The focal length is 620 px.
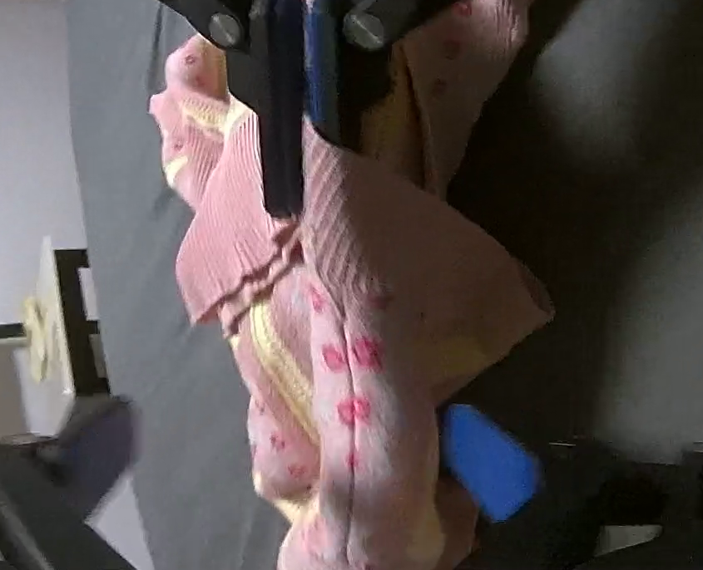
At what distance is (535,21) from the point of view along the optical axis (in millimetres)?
208

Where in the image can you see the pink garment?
(342, 316)

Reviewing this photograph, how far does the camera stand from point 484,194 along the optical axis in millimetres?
237

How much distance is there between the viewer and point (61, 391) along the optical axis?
1.359m

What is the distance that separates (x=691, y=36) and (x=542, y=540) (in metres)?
0.161

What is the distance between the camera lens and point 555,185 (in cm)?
21.1

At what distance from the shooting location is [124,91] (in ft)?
2.058

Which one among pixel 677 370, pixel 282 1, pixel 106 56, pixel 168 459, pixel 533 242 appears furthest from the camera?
pixel 106 56

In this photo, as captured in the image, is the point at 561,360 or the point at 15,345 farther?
the point at 15,345

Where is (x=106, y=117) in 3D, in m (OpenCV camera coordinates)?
(-0.287, -0.198, 0.677)

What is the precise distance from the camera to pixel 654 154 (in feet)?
0.588

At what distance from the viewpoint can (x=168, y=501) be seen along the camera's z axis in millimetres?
562

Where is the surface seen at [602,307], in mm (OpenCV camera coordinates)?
(86, 8, 199)

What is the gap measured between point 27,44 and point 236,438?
7.732 feet

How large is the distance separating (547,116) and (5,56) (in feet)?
8.148

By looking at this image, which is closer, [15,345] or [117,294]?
[117,294]

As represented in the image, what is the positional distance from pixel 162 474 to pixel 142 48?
1.415 ft

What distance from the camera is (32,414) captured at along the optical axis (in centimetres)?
155.7
